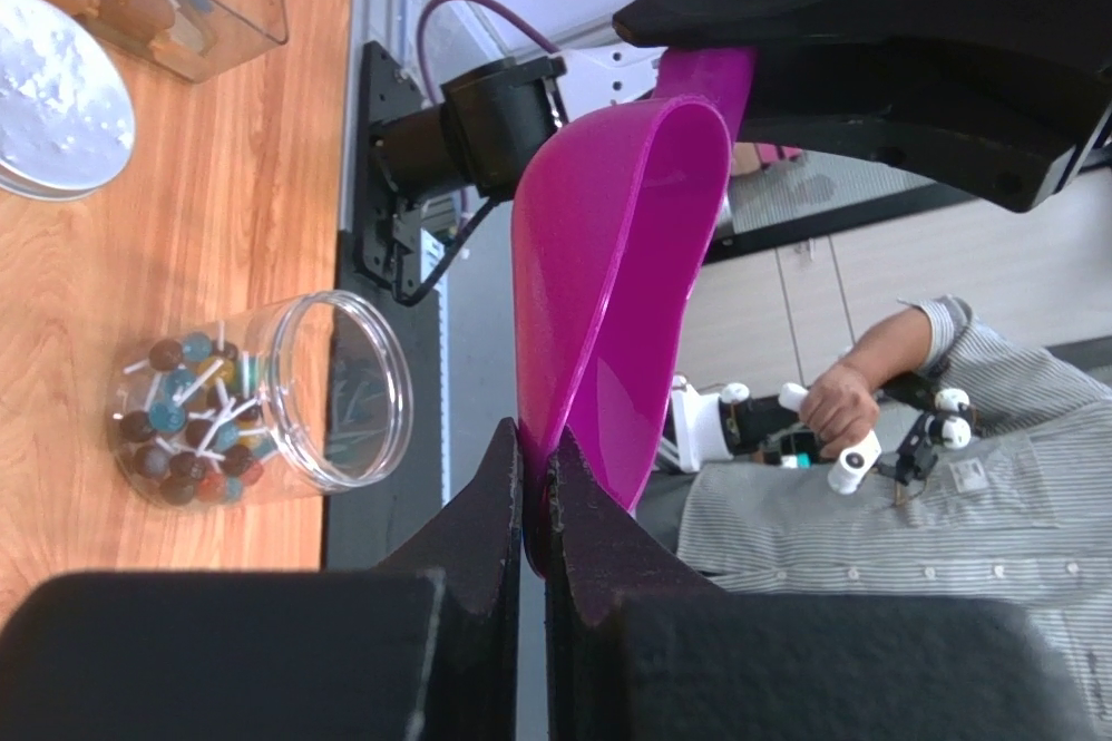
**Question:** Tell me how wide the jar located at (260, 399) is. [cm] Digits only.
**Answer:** 7.8

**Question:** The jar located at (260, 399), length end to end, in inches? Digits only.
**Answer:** 5.1

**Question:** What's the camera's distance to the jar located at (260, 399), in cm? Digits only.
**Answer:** 29.1

